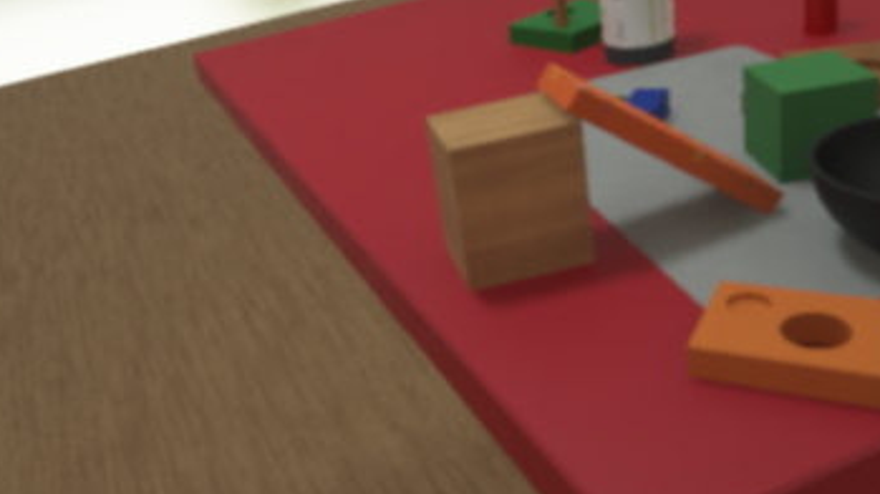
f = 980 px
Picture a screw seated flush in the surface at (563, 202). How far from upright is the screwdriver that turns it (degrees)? 90 deg
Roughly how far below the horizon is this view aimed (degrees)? 27 deg
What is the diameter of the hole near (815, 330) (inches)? 1.0 in
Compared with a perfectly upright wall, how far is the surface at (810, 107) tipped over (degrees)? 0 deg
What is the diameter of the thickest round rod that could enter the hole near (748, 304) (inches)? 0.7 in
